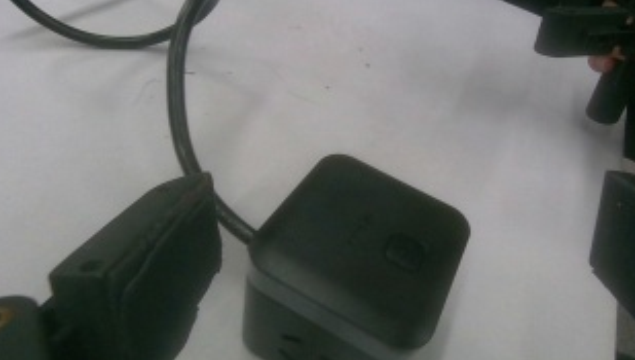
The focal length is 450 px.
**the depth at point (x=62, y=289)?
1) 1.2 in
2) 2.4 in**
2)

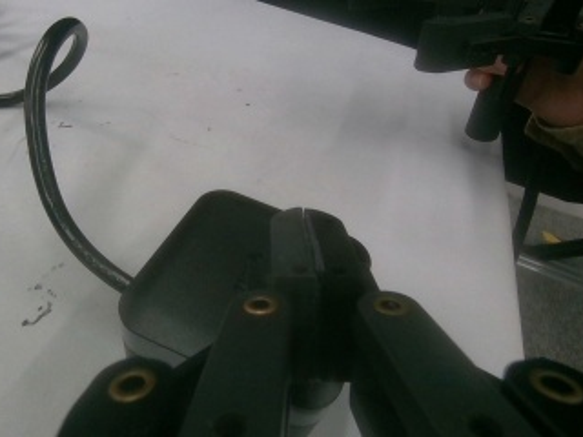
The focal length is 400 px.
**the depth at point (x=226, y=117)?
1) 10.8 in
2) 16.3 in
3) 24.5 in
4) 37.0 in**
1)

